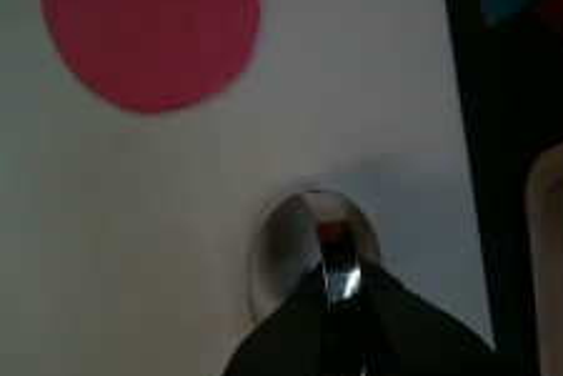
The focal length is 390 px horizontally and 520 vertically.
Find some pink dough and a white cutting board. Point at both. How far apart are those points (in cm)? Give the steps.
Pink dough: at (151, 11), depth ≈ 18.6 cm
White cutting board: at (126, 241), depth ≈ 19.3 cm
Difference across the image ≈ 8.4 cm
Depth difference = 19.3 - 18.6 = 0.7 cm
Total distance = √(difference across the image² + depth difference²) = √(8.4² + 0.7²) = 8.4 cm
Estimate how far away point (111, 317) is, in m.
0.194
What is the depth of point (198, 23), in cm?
18.7
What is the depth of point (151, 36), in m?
0.187
